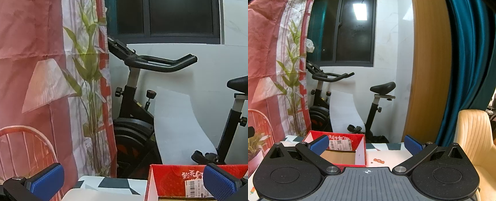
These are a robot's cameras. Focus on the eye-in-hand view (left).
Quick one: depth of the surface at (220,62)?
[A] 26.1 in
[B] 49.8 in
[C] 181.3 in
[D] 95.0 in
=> B
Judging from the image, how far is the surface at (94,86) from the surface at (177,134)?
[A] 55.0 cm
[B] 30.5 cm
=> A
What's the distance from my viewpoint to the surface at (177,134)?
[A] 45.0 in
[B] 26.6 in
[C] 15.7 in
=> A
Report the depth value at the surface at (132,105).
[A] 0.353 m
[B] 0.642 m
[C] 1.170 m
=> C
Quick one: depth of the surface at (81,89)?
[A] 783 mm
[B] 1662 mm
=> A
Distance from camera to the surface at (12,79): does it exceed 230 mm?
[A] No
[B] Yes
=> B
